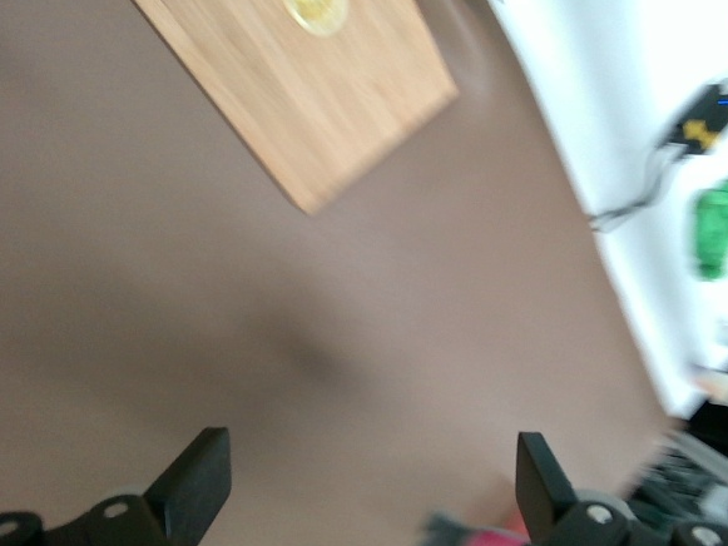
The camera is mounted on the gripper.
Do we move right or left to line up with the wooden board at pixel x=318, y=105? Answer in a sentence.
Measured against the claw, the wooden board at pixel x=318, y=105 lies left.
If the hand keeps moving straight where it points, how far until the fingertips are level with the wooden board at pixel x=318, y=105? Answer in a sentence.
For the fingertips to be even with the wooden board at pixel x=318, y=105, the arm must advance 37.4 cm.
